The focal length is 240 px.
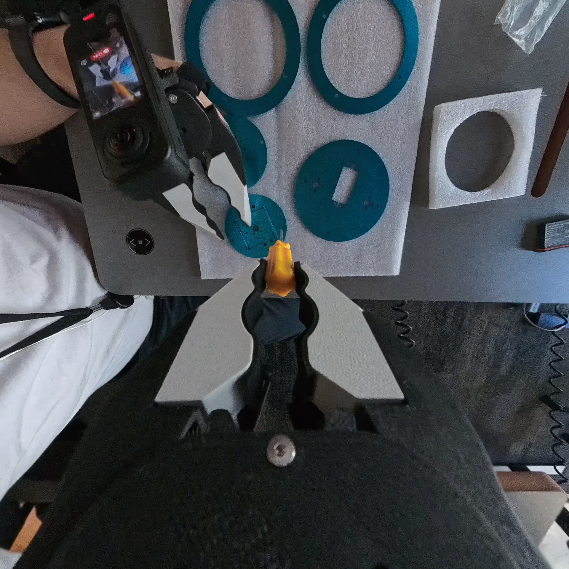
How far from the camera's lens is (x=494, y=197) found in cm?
30.4

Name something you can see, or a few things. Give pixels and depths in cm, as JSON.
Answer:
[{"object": "small disc", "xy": [261, 234], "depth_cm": 31.4}, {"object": "screwdriver", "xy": [278, 268], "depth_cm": 13.1}, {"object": "dark block", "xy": [554, 235], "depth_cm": 32.6}]

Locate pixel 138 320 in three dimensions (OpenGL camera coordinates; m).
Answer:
(-0.246, -0.060, -0.401)

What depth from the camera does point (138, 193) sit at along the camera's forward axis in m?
0.132

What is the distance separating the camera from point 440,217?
323 millimetres

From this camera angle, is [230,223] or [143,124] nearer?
[143,124]

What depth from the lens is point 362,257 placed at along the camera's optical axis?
0.333m

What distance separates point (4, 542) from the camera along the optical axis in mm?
764

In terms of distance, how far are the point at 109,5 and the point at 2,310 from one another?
28.6 centimetres

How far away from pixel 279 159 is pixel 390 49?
0.530 ft

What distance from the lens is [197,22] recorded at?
24.2 centimetres

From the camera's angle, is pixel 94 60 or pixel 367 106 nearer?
pixel 94 60

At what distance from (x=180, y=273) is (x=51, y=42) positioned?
0.226 meters

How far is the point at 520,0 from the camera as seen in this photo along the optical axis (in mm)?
241

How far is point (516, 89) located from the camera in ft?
0.912

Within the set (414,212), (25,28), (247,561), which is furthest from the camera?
(414,212)

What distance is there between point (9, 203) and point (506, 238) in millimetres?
655

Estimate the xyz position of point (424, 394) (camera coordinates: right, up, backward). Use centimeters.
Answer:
(3.8, -3.0, -6.5)
